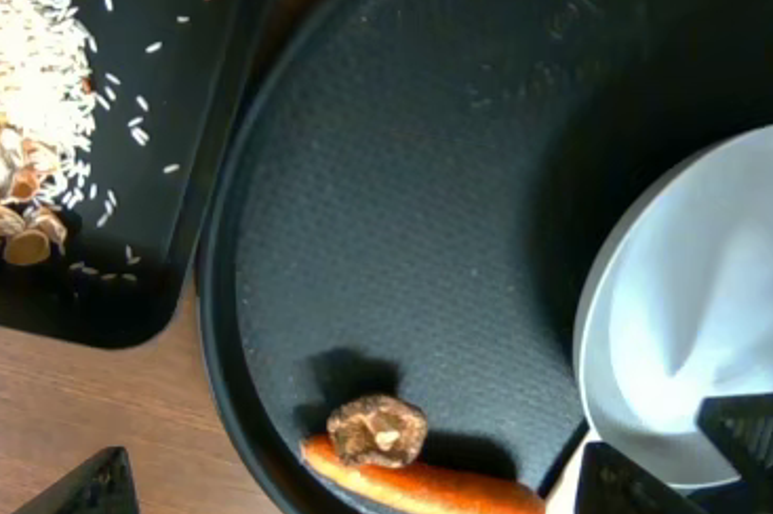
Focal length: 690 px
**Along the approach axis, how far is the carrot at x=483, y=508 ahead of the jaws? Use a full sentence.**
The forward distance from the fingertips along the gripper's axis to the carrot at x=483, y=508 is 17.4 centimetres.

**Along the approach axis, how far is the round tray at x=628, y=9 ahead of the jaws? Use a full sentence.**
The forward distance from the fingertips along the gripper's axis to the round tray at x=628, y=9 is 23.4 centimetres.

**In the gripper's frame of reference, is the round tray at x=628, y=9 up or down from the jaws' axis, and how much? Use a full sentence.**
The up/down move of the end effector in its own frame that lines it up with the round tray at x=628, y=9 is 3.2 centimetres up.

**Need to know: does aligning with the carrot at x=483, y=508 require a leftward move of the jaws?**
no

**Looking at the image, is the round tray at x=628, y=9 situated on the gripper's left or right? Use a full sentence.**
To center on the round tray at x=628, y=9, the arm must translate right.

